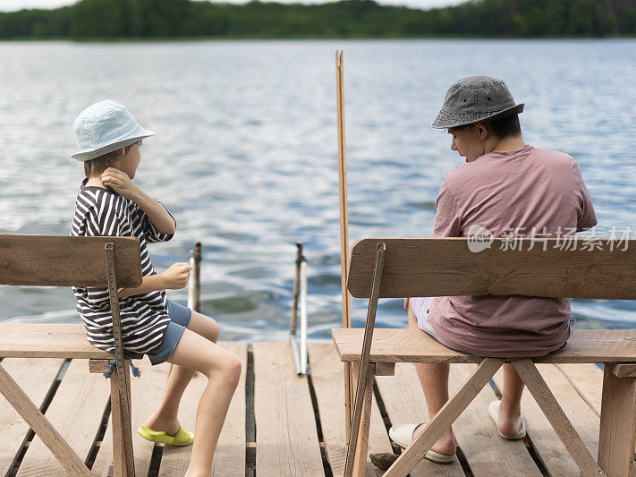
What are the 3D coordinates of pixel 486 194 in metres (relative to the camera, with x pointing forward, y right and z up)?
(2.47, 0.53, 0.14)

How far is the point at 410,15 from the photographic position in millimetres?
71306

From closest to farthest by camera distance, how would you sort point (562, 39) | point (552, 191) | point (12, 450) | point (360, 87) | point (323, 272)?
point (552, 191)
point (12, 450)
point (323, 272)
point (360, 87)
point (562, 39)

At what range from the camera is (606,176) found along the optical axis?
1019 centimetres

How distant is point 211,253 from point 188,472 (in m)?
5.66

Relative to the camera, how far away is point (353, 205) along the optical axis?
36.2 feet

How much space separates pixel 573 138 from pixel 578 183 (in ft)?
40.3

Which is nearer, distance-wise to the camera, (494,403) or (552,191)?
(552,191)

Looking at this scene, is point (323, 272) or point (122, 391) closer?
point (122, 391)

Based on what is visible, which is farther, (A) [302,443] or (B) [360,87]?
(B) [360,87]

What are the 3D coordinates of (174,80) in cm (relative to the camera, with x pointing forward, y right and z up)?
(3816, -705, 780)

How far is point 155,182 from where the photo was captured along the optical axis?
43.4 ft

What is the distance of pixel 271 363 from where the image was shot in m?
3.95

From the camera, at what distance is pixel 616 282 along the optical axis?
2482mm

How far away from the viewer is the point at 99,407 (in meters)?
3.36

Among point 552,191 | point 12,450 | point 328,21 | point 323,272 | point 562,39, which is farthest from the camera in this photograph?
point 328,21

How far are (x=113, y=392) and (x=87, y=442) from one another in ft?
2.13

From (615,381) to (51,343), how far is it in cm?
198

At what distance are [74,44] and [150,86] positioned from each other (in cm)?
5088

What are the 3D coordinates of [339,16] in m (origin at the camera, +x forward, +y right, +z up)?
(73.66, 2.03, 21.02)

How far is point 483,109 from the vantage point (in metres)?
2.55

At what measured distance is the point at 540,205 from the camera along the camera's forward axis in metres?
2.47

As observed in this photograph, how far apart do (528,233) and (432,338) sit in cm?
53
